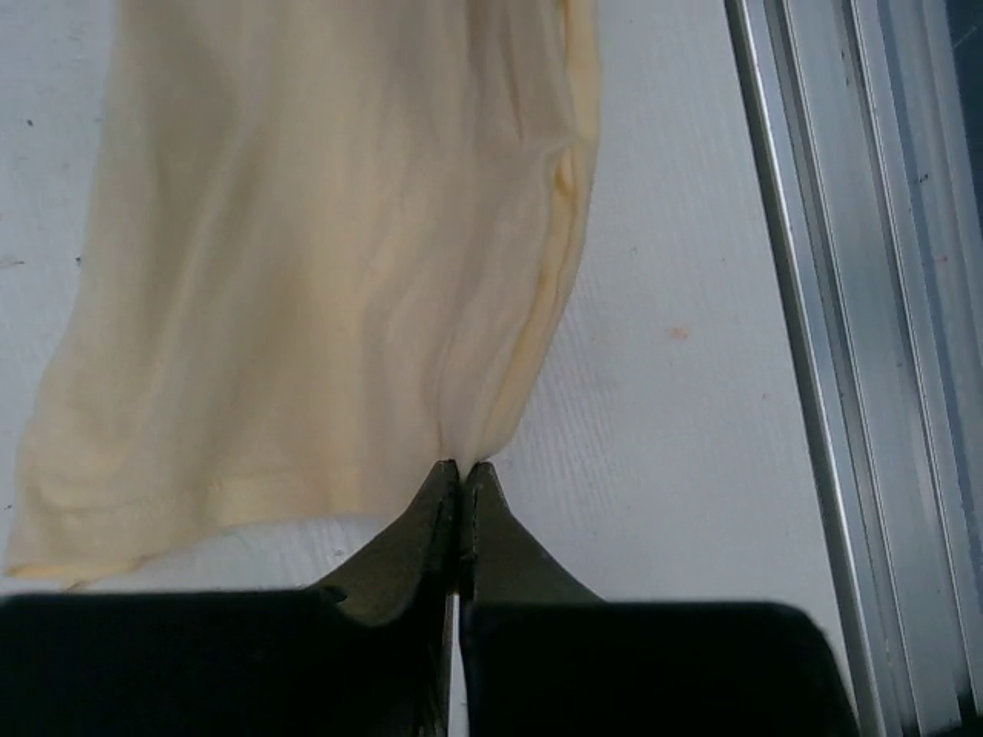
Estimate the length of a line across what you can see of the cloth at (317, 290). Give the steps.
Actual size ≈ 15.9 cm
Endpoints: (80, 290), (569, 290)
Size in pixels = 569 - 80 = 489 px
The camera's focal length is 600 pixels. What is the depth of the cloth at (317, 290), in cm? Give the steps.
Depth = focal length * actual size / size in pixels = 600 * 15.9 / 489 = 19.5 cm
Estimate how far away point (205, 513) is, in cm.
20.0
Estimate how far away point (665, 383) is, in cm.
23.2
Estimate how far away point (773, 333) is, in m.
0.239
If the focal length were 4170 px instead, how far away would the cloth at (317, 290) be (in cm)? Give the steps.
Depth = focal length * actual size / size in pixels = 4170 * 15.9 / 489 = 135.6 cm
